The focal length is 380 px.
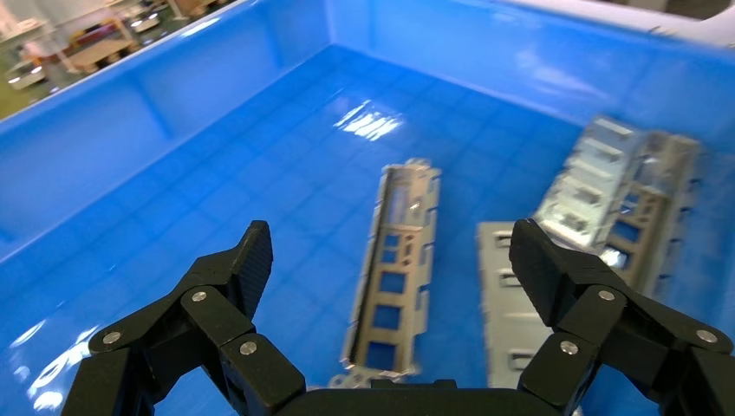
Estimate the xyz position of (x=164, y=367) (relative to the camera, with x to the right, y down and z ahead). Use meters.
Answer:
(-0.054, 0.041, 0.099)

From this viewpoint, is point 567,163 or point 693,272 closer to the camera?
point 693,272

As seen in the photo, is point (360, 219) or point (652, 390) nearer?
point (652, 390)

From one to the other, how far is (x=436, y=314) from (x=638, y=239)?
0.127 meters

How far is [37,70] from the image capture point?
8.462ft

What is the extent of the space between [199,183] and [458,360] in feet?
0.710

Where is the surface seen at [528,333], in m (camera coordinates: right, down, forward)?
(0.075, 0.056, 0.175)

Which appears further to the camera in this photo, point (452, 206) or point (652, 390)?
point (452, 206)

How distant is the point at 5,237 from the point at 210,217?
131mm

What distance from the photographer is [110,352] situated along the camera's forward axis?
85 millimetres

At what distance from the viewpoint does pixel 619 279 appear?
11.2 cm

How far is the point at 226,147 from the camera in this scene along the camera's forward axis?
11.93 inches

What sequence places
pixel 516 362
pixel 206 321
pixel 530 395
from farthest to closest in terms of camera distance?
1. pixel 516 362
2. pixel 206 321
3. pixel 530 395

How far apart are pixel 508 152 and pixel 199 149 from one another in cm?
24.0

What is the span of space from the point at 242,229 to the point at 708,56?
303 mm

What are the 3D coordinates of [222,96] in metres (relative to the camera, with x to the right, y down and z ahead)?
(-0.126, -0.100, 0.323)

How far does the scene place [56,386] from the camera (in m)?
0.195

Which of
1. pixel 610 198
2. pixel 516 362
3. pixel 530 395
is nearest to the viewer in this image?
pixel 530 395

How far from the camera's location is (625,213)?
0.227m

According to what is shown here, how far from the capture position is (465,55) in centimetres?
31.5

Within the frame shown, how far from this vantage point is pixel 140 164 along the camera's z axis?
0.292 meters

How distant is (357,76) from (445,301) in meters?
0.234

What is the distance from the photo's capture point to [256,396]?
73 mm
